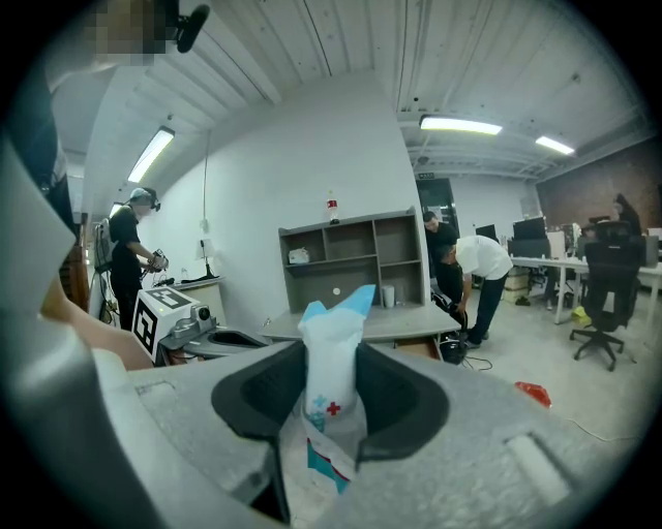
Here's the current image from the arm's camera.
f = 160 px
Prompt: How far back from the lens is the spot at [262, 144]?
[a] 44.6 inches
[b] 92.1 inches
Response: [a]

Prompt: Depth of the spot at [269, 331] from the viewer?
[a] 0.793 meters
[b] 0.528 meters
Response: [a]

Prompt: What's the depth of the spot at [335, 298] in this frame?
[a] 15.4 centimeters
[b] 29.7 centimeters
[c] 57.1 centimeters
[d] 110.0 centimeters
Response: [d]

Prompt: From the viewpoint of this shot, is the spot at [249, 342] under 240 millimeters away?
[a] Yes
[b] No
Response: [a]

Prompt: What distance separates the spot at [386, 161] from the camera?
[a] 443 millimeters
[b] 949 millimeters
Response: [b]

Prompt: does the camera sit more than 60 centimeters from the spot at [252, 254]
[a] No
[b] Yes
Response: [b]

